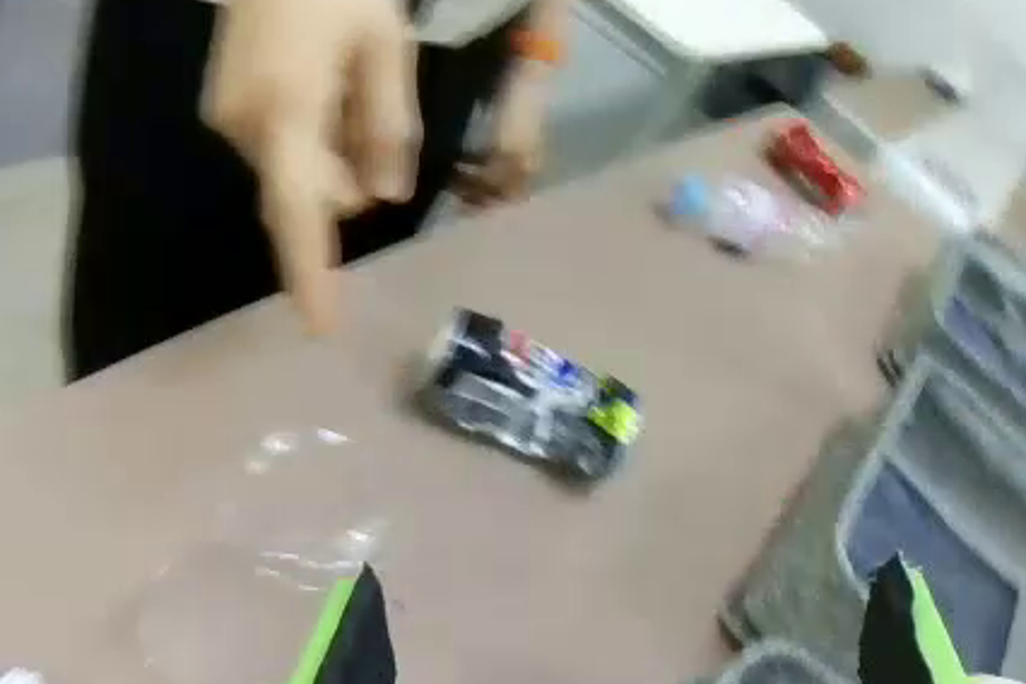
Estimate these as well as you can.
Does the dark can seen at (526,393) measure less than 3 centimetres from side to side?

nope

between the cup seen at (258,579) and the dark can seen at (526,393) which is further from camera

the dark can

